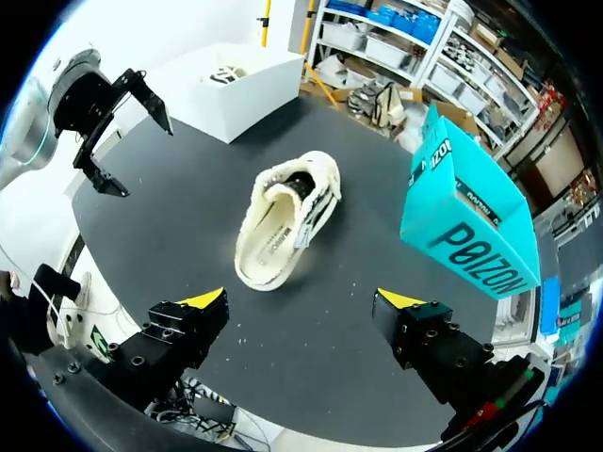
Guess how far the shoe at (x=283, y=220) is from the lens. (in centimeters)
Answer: 29.7 centimeters.
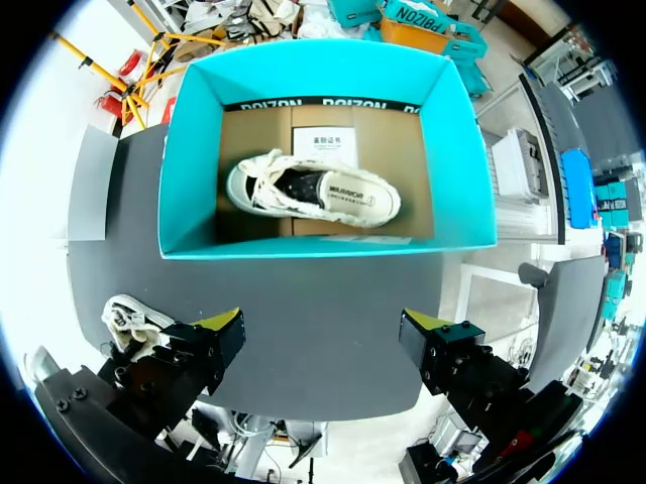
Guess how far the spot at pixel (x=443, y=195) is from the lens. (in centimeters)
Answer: 30.6 centimeters.
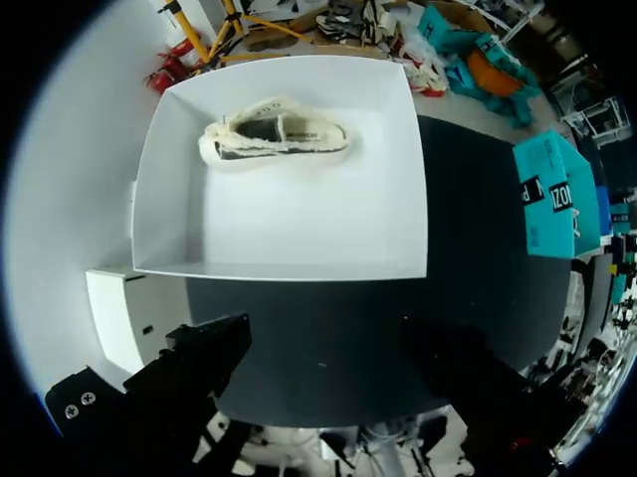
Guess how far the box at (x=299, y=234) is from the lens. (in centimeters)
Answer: 34.3 centimeters.
